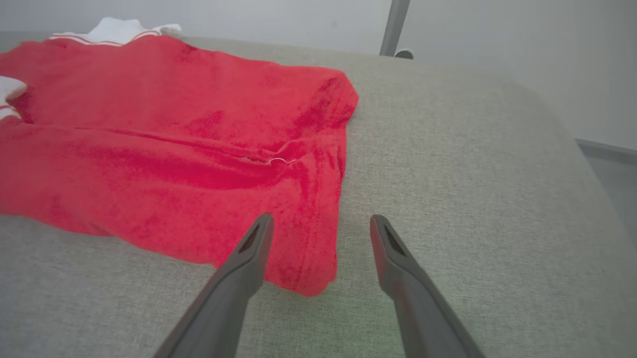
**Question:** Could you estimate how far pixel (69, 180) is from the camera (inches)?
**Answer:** Roughly 6.6 inches from the viewpoint.

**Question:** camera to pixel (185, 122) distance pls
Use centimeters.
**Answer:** 20.3 centimeters or so.

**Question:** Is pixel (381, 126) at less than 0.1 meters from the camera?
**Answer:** no

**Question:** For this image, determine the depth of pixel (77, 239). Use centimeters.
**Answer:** 16.5 centimeters, roughly.

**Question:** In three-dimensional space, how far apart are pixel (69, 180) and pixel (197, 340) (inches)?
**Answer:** Somewhere around 7.5 inches.

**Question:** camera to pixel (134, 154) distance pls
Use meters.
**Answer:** It's 0.177 meters away.

